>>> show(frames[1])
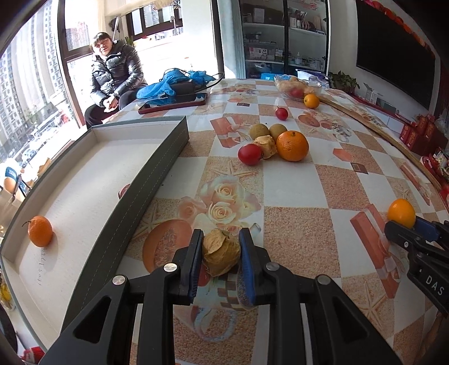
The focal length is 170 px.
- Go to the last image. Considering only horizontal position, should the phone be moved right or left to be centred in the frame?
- right
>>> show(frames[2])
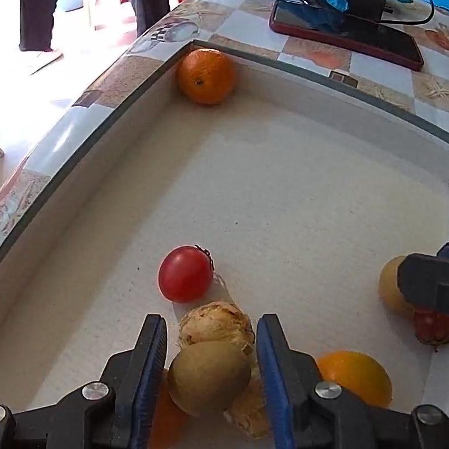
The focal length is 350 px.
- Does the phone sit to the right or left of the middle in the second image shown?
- right
